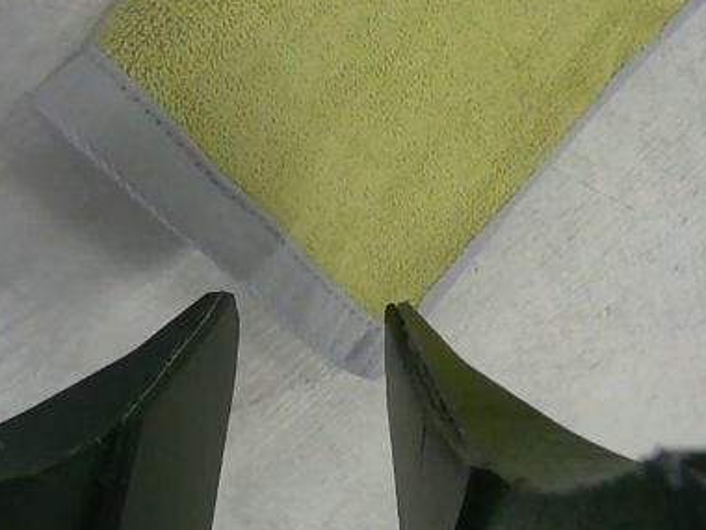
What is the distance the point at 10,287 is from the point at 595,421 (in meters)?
0.228

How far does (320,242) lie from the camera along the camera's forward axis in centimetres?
19.3

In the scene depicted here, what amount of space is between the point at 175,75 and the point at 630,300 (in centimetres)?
19.7

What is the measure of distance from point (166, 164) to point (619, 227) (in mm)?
169

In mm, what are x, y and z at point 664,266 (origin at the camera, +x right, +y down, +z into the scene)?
(120, 1, 284)

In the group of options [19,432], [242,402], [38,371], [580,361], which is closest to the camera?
[19,432]

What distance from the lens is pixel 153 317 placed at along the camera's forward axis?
0.184 metres

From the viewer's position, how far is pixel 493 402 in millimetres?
92

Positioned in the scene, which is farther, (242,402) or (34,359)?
(242,402)

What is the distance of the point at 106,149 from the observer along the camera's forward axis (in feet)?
0.518

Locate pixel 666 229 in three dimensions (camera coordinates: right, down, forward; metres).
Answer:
(0.117, -0.013, 0.276)

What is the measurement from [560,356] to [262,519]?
12.1cm

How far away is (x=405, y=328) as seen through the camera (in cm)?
12.3

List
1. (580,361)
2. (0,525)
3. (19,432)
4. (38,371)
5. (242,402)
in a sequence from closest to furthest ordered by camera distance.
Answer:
(0,525) → (19,432) → (38,371) → (242,402) → (580,361)

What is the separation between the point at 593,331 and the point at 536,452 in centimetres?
21.4

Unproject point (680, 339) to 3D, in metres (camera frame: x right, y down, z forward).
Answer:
(0.136, 0.031, 0.308)

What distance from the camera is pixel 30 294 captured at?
166 millimetres

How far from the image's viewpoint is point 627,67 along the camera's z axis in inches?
8.71

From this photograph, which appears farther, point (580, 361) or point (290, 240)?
point (580, 361)

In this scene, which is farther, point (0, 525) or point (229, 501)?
point (229, 501)

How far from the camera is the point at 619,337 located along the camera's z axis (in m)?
0.286

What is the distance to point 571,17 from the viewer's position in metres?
0.202

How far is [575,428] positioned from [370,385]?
4.19 inches
